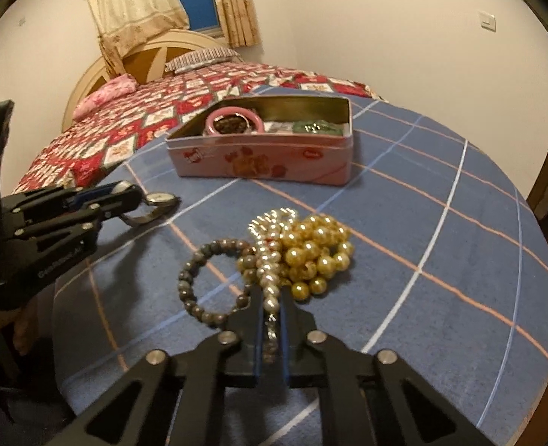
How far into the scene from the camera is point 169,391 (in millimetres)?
54

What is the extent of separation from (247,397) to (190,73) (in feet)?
5.744

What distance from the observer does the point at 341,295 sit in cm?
13.0

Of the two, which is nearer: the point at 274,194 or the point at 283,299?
the point at 283,299

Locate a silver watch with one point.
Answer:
[159,200]

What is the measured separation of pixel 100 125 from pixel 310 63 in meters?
1.990

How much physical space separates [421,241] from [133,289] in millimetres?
217

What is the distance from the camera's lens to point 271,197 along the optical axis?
202mm

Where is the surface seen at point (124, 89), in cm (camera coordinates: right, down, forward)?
(-116.0, -108.0, 130.5)

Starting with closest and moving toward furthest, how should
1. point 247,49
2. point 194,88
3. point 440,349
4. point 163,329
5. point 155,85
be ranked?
point 440,349
point 163,329
point 194,88
point 155,85
point 247,49

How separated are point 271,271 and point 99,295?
0.455 feet

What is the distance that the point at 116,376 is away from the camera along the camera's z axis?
3.62 inches

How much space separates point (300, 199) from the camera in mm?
196

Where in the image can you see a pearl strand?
[270,279]

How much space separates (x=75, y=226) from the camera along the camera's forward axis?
0.324 ft

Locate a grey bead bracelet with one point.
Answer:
(204,275)

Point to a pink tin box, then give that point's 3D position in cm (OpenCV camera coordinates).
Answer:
(260, 159), at (-1.2, -5.9, 20.8)

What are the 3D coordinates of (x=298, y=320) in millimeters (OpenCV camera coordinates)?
(10, 40, 88)

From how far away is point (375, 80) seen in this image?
130.1cm

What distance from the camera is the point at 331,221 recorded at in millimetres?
143

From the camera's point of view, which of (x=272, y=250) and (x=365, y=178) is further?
(x=365, y=178)
